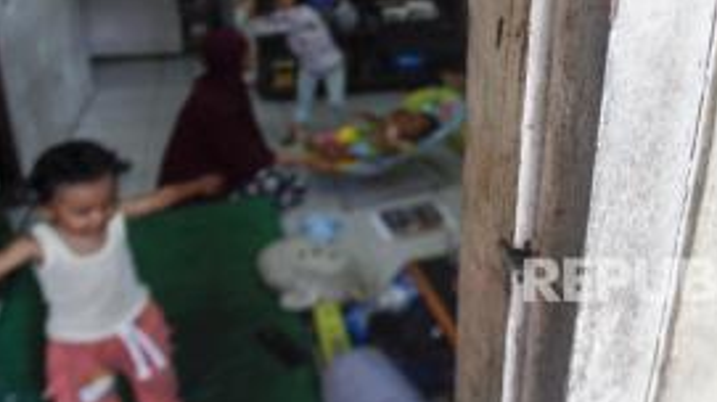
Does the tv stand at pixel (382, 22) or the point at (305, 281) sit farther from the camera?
The tv stand at pixel (382, 22) is further away.
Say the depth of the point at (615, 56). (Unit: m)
0.95 m or so.
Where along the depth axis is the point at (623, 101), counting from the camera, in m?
Its depth is about 0.96 m.
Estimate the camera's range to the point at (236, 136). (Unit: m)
The camera is 2.77 m from the point at (236, 136).
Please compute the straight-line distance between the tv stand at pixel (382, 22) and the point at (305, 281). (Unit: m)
Roughly 2.19 m.
